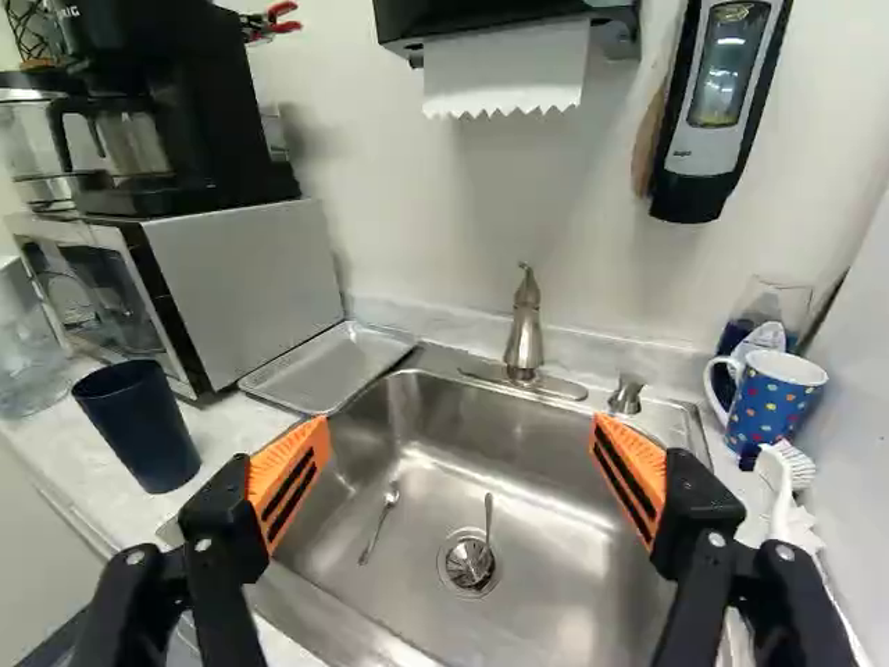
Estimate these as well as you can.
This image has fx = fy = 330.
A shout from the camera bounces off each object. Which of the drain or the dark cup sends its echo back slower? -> The drain
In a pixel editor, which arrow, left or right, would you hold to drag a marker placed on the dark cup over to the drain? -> Right
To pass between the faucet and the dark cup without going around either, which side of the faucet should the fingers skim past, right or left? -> Left
